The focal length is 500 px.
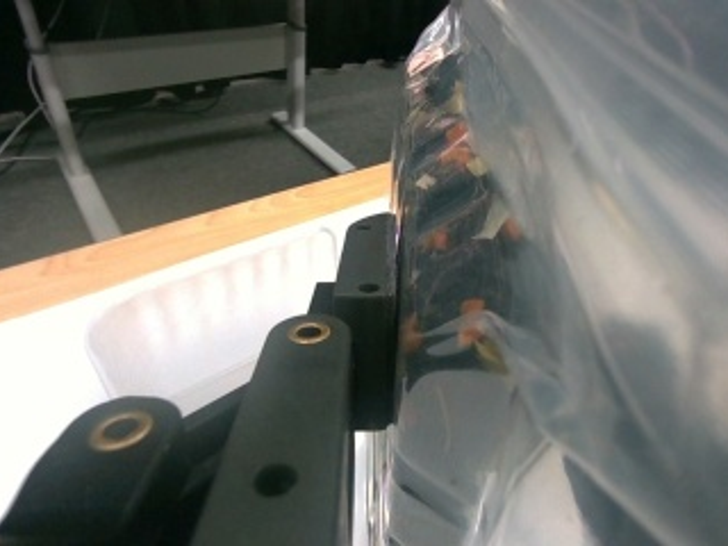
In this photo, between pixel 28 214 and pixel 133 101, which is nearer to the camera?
pixel 28 214

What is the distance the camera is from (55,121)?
1436 millimetres

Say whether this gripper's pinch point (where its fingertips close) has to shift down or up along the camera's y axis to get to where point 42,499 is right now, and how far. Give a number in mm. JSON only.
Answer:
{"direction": "down", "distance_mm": 26}

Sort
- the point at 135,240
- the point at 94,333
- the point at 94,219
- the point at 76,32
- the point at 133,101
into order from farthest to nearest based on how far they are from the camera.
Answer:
1. the point at 133,101
2. the point at 76,32
3. the point at 94,219
4. the point at 135,240
5. the point at 94,333

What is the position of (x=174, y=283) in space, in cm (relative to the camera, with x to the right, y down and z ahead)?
(-8.1, 0.4, 21.9)

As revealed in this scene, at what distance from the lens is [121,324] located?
207 mm

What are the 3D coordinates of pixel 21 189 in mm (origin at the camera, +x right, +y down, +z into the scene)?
(-1007, -246, 1540)

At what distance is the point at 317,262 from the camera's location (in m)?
0.26

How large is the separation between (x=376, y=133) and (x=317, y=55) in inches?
23.89

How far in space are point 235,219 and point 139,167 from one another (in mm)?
1401

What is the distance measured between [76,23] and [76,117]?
35.9 cm

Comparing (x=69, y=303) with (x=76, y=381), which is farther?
(x=69, y=303)

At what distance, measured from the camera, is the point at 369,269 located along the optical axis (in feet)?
0.29

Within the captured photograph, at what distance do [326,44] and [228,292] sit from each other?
7.625 ft

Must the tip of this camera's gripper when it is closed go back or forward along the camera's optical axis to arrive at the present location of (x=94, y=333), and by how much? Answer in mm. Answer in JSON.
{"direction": "forward", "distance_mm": 89}

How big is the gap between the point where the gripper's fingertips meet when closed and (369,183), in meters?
0.40

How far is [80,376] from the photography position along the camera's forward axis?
0.29 m

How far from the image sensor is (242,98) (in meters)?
2.13

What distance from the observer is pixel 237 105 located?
6.799 feet

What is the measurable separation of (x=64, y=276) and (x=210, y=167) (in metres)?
1.42

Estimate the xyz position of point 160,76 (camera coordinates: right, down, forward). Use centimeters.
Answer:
(-62.0, -60.4, 156.5)

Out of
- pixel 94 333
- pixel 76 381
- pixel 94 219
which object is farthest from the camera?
pixel 94 219

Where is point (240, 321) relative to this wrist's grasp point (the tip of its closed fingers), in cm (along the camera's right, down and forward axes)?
(-7.3, 2.8, 13.8)

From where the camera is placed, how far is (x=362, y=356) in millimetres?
80

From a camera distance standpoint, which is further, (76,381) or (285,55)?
(285,55)

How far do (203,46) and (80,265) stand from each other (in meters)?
1.42

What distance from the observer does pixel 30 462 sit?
0.826ft
